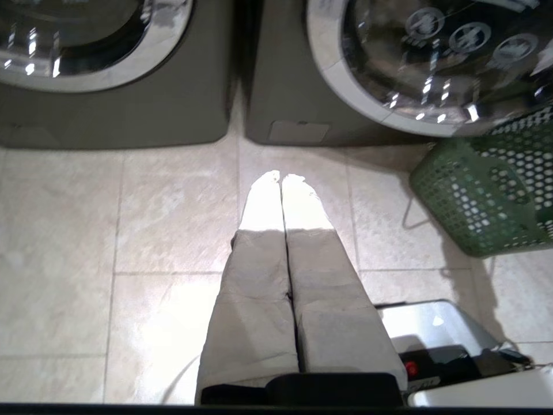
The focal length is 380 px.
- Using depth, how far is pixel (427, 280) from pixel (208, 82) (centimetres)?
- about 80.6 cm
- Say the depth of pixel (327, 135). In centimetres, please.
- about 112.6 cm
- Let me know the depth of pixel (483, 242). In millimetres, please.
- about 1034 mm
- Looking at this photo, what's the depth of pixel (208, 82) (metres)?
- about 0.885 m
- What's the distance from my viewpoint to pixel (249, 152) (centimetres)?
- about 117.5 cm
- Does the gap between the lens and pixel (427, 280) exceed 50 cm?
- yes
